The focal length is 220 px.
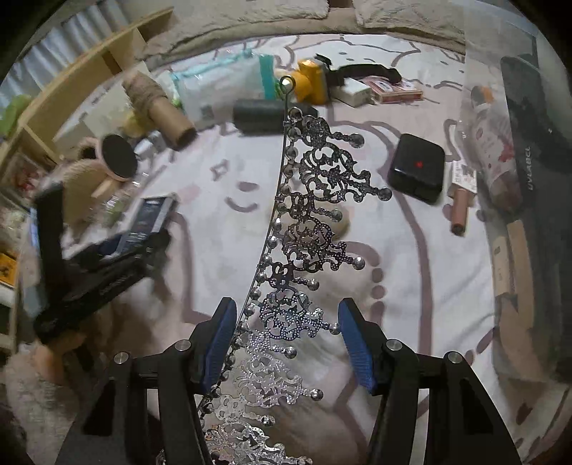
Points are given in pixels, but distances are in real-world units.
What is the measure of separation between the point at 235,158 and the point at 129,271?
0.178 meters

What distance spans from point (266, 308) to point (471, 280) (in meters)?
0.173

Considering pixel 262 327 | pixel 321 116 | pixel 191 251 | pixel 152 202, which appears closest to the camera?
pixel 262 327

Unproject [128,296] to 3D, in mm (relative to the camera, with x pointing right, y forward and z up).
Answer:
(-183, 200, -58)

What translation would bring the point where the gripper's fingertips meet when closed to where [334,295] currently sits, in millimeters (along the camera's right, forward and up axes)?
(35, 33, -1)

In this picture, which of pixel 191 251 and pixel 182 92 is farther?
pixel 182 92

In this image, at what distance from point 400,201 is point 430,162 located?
0.057 m

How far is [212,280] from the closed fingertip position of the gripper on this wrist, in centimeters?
8.9

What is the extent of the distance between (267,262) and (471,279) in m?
0.174

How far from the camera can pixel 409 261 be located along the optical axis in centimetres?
16.2

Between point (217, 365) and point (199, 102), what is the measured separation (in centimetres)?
34.6

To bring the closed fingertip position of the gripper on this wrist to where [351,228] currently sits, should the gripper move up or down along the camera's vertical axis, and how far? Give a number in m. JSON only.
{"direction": "up", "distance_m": 0.052}

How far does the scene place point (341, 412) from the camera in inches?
4.81

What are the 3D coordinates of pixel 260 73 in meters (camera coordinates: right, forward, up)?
(-0.038, 0.241, 0.245)

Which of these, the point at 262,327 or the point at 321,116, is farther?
the point at 321,116

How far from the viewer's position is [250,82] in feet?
0.816

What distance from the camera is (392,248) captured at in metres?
0.170

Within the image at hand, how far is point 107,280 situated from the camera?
125 mm

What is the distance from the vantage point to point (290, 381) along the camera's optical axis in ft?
0.326

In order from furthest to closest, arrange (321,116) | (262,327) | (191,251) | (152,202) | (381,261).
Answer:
1. (321,116)
2. (152,202)
3. (191,251)
4. (381,261)
5. (262,327)

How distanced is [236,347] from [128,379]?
6.3cm

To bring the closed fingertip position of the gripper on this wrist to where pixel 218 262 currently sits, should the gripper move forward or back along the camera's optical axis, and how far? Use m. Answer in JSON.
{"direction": "forward", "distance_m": 0.064}

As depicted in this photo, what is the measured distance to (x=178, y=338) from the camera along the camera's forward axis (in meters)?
0.169

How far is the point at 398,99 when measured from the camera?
0.255 metres

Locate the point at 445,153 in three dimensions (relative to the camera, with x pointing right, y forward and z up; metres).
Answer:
(0.195, 0.202, 0.114)

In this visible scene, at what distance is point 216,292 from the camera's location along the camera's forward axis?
0.595ft

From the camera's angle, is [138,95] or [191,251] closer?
[191,251]
